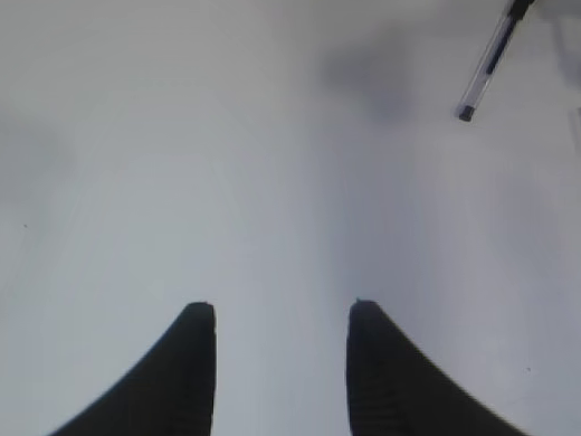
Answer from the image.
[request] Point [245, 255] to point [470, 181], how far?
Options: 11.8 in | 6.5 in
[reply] 6.5 in
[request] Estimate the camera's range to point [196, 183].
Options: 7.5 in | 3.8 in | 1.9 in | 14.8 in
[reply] 14.8 in
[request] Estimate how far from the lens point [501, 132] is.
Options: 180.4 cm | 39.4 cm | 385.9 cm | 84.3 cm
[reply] 39.4 cm
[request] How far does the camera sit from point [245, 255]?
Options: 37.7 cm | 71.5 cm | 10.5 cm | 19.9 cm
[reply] 37.7 cm
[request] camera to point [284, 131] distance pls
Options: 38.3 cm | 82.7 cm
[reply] 38.3 cm
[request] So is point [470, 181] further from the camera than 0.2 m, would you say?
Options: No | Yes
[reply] Yes
